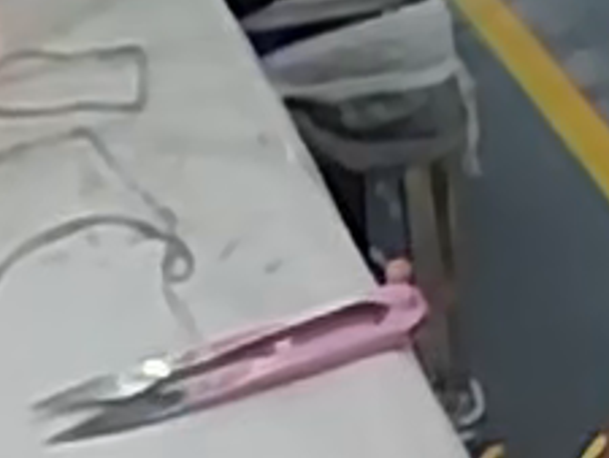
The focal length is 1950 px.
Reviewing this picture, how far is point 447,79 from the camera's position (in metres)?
1.521

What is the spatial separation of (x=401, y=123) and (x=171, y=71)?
34.22 inches

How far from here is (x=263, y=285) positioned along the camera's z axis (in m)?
0.546

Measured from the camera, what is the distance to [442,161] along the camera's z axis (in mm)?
1560

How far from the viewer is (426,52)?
150.2 centimetres

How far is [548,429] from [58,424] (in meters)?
1.328

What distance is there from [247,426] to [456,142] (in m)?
1.076

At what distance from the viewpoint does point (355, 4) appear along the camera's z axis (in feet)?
4.828

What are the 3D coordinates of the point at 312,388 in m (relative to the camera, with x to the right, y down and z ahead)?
(0.002, 0.041, 0.498)

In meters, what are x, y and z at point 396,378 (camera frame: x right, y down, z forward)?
(0.024, 0.038, 0.496)

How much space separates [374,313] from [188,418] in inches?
2.30

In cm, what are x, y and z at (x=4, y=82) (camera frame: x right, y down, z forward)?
(-9.9, -4.8, 64.8)

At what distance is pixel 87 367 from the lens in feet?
1.647

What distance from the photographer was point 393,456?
1.536ft

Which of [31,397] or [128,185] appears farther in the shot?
[128,185]

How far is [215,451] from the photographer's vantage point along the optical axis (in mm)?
483

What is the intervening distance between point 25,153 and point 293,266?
4.40 inches

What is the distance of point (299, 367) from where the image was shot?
50.3cm

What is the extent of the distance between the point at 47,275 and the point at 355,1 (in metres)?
1.014

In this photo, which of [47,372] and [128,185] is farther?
[128,185]
